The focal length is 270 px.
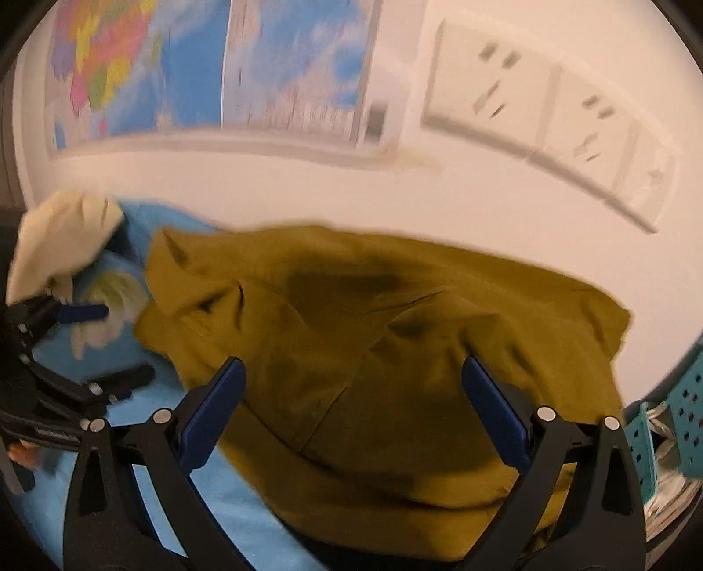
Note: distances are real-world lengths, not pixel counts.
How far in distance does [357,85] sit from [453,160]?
7.9cm

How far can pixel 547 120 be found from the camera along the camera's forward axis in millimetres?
115

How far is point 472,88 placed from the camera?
122mm

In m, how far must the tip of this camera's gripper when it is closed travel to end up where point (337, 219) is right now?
0.119

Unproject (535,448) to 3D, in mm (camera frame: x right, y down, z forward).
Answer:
(52, 48, 53)

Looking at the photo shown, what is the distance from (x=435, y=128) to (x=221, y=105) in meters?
0.167

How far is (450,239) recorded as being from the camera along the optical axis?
192 millimetres

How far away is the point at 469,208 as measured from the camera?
17.3cm

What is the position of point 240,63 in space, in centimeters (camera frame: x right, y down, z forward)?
(-8.4, -16.5, 14.2)

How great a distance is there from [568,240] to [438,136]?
127 millimetres

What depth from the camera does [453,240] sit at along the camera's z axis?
0.630ft

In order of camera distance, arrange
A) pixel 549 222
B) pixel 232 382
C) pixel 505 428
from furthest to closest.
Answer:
pixel 549 222
pixel 232 382
pixel 505 428

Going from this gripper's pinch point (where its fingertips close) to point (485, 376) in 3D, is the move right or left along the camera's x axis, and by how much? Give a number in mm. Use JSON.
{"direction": "right", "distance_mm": 47}

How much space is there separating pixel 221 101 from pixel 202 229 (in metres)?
0.126

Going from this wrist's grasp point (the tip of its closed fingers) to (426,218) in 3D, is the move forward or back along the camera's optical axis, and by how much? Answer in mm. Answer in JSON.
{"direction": "forward", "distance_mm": 59}

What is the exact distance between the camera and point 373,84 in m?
0.139

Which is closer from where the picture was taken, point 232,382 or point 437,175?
point 232,382

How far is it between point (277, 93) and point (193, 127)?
3.73 inches

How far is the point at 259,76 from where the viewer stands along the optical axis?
5.83 inches

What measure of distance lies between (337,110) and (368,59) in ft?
0.141

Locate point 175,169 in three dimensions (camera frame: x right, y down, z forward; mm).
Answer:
(-183, -117, 220)

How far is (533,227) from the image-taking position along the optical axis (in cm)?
16.4

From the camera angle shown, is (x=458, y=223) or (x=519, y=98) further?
(x=458, y=223)

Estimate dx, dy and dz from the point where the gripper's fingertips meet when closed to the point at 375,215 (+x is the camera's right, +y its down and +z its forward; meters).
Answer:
(0.016, -0.087, 0.069)

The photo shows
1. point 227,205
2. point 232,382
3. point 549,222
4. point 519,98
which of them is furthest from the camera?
point 227,205

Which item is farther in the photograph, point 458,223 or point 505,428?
point 458,223

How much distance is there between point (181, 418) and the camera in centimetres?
6.3
